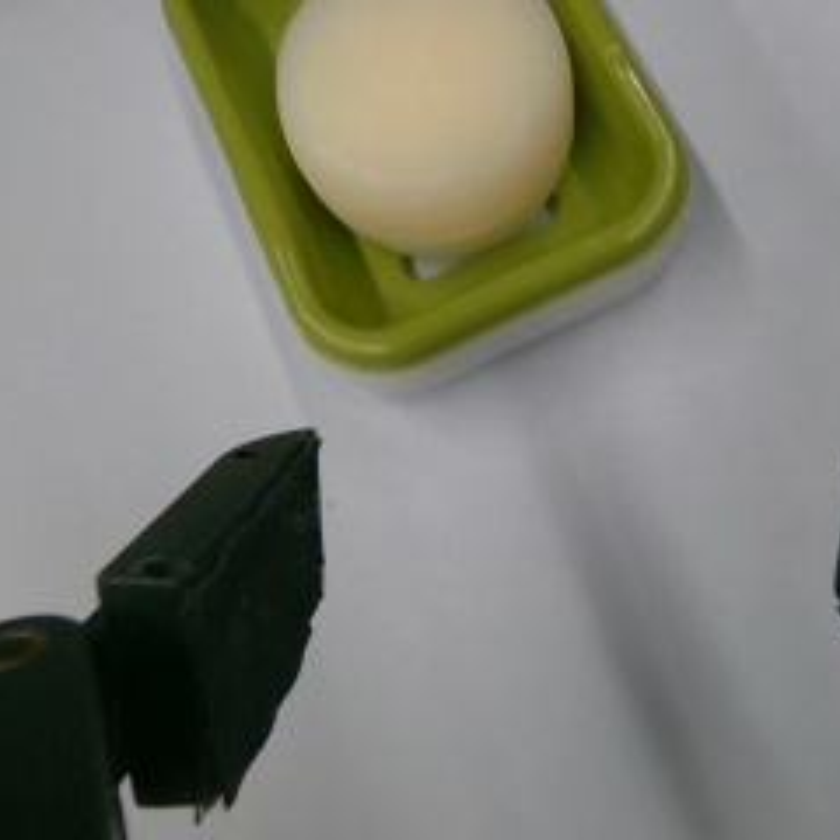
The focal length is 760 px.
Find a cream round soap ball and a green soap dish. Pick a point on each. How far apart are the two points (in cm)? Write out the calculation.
Cream round soap ball: at (421, 82), depth ~ 15.6 cm
Green soap dish: at (407, 327), depth ~ 15.9 cm
Gap in the image plane ~ 5.0 cm
Depth gap = 15.9 - 15.6 = 0.3 cm
Straight-line distance = sqrt(gap in the image plane**2 + depth gap**2) = sqrt(5.0**2 + 0.3**2) = 5.0 cm
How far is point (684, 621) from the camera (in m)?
0.179
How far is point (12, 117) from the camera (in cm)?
22.6
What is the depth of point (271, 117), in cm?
19.0
